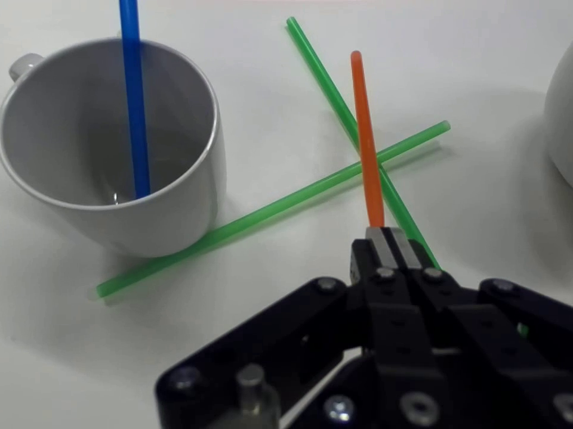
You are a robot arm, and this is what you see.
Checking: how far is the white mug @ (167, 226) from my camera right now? 19.4cm
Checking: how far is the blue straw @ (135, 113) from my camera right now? 20.6cm
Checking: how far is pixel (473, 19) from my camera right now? 34.5cm
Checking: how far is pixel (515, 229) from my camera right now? 26.8cm
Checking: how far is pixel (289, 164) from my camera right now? 28.2cm
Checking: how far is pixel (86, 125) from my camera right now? 22.9cm
